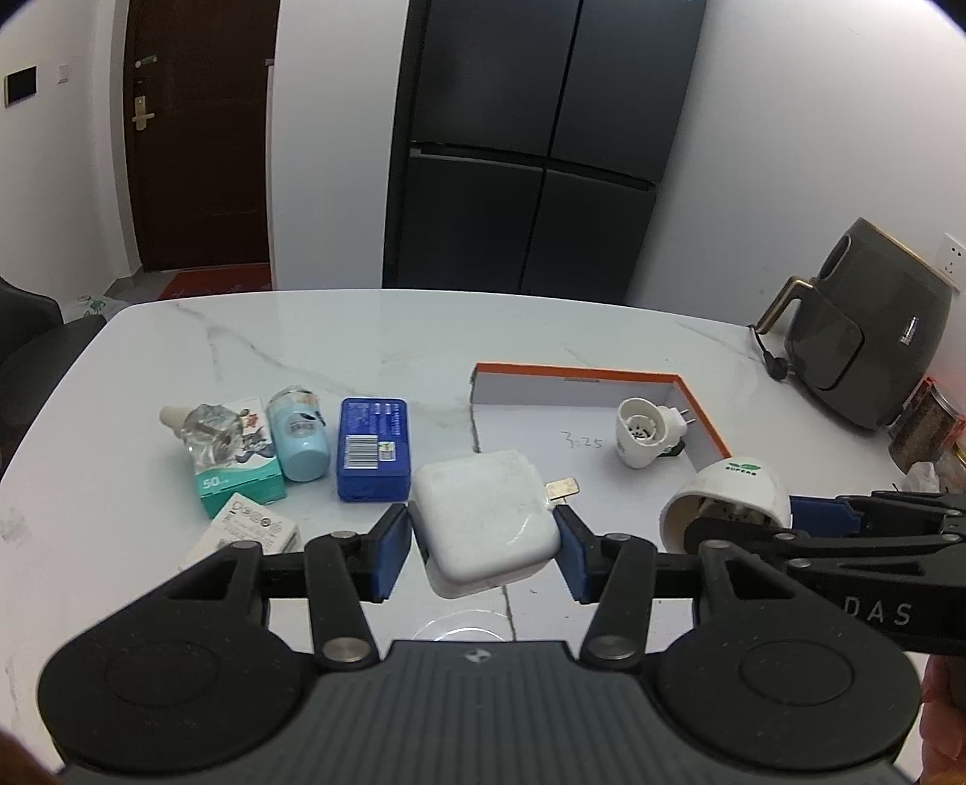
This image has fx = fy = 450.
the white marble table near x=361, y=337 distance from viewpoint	51 cm
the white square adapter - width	4 cm
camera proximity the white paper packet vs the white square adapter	the white square adapter
